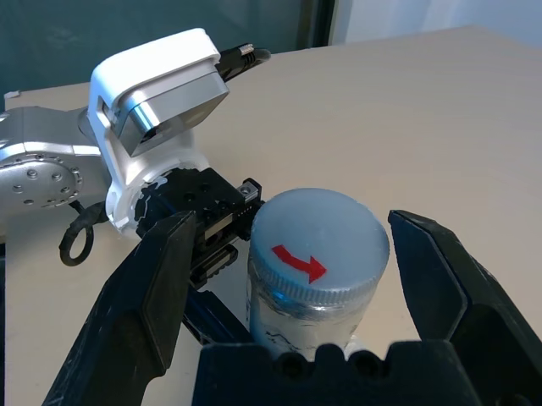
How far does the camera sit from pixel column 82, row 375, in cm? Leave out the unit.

6.4

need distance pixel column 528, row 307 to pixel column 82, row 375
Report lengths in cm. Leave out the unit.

40.3

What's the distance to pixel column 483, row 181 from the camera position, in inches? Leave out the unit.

18.2

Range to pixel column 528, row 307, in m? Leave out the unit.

0.329

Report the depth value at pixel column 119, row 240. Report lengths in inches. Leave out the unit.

14.1

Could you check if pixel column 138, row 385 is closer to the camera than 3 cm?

No.

